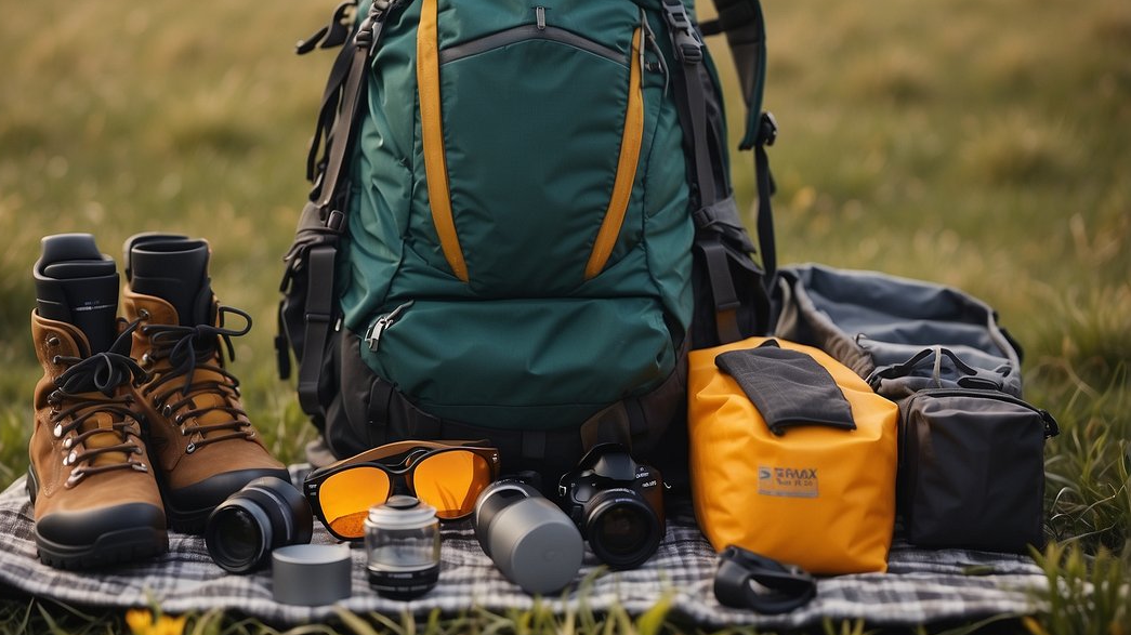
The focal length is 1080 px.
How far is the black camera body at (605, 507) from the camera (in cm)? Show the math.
Endpoints: (612, 444), (612, 569)
Real size ≈ 31.3 cm
Apparent size = 569 − 444 = 125 px
Depth = focal length × real size ÷ apparent size = 1080 × 31.3 ÷ 125 = 270.4 cm
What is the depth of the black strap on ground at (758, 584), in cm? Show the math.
Endpoints: (717, 562), (815, 596)
Real size ≈ 23.4 cm
Apparent size = √((815 − 717)² + (596 − 562)²) = 104 px
Depth = focal length × real size ÷ apparent size = 1080 × 23.4 ÷ 104 = 243.0 cm
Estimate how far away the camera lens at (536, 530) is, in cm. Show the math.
Endpoints: (484, 489), (569, 585)
Real size ≈ 29.3 cm
Apparent size = √((569 − 484)² + (585 − 489)²) = 128 px
Depth = focal length × real size ÷ apparent size = 1080 × 29.3 ÷ 128 = 247.2 cm
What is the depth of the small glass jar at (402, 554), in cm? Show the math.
Endpoints: (402, 495), (402, 599)
Real size ≈ 24.3 cm
Apparent size = 599 − 495 = 104 px
Depth = focal length × real size ÷ apparent size = 1080 × 24.3 ÷ 104 = 252.3 cm
